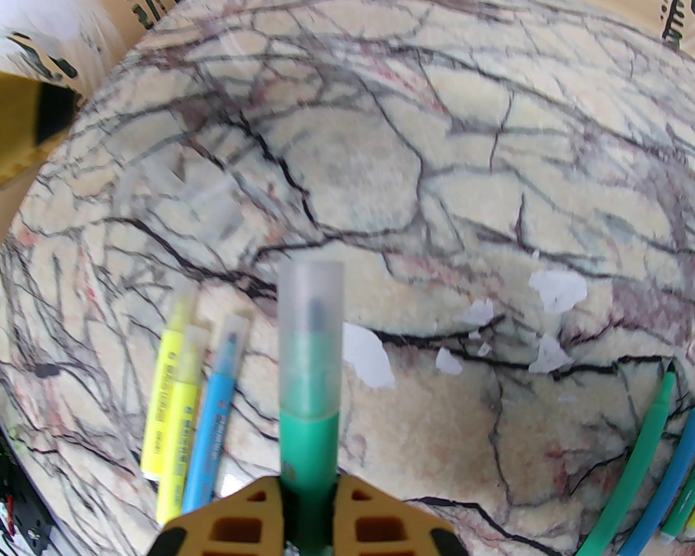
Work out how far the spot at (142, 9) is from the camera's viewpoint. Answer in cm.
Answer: 45.4cm
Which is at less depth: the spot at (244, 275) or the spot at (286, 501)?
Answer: the spot at (286, 501)
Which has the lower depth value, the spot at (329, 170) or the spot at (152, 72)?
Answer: the spot at (329, 170)
